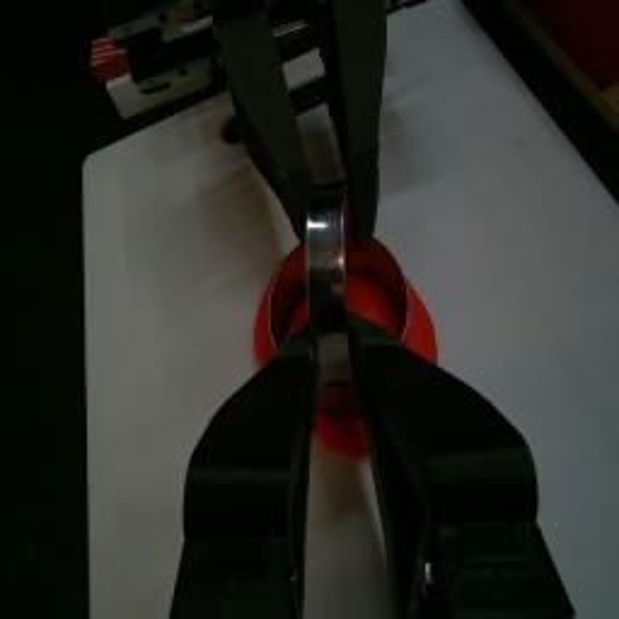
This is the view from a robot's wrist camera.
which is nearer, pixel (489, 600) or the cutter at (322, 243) Pixel (489, 600).
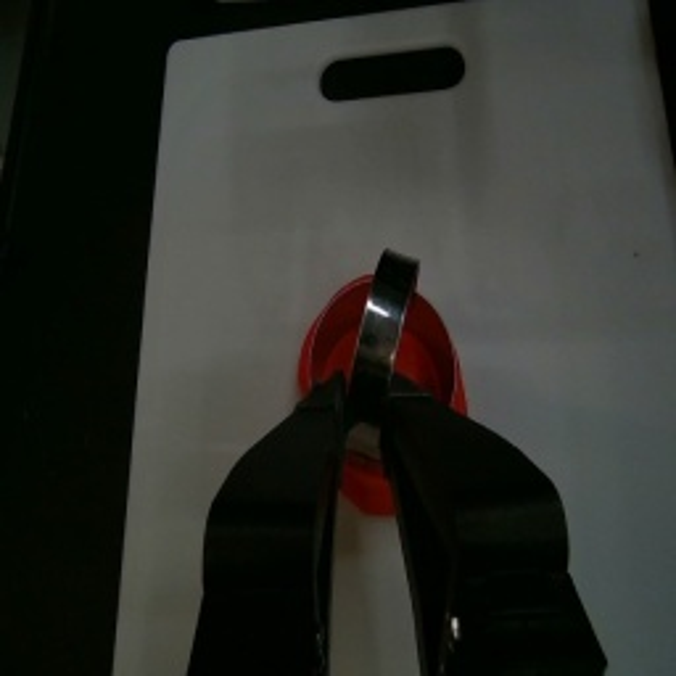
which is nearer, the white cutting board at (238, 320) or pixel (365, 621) Pixel (365, 621).
